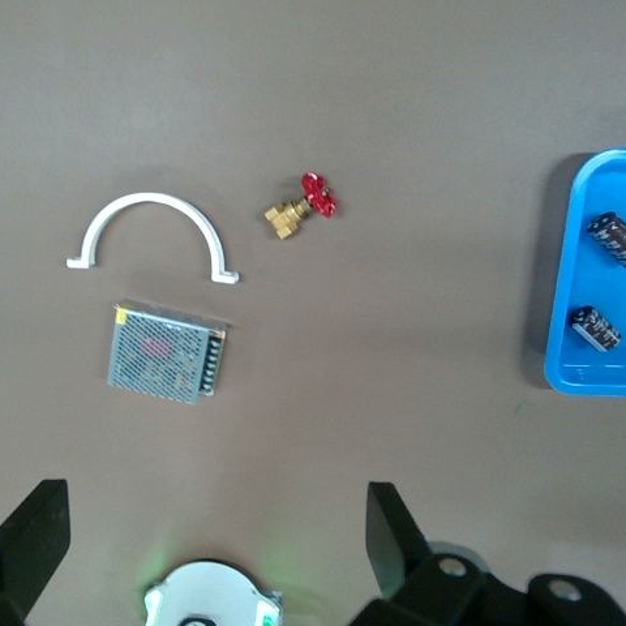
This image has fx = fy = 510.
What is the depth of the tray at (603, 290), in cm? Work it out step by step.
Actual span ≈ 26.4 cm
Edges: (603, 151), (603, 395)
Span in pixels = 395 - 151 = 244 px
Depth = focal length × actual span / span in pixels = 510 × 26.4 / 244 = 55.2 cm
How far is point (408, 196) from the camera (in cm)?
55.2
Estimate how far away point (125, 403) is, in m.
0.66
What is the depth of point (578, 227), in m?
0.51
